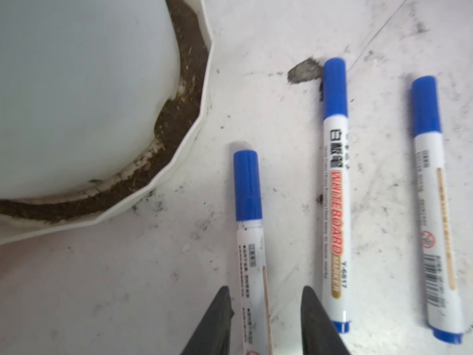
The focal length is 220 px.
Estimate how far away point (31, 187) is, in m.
0.08
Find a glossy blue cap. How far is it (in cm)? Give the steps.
Location: (336, 99)
Opposite edges: (333, 58), (335, 114)
Size in the image = √((335 - 333)² + (114 - 58)²) = 56 px
Real size ≈ 3.3 cm
Depth = focal length · real size / size in the image = 220 · 3.3 / 56 = 13.0 cm
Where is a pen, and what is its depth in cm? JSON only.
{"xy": [445, 317], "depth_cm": 11.1}
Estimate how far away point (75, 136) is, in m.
0.08
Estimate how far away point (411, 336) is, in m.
0.12
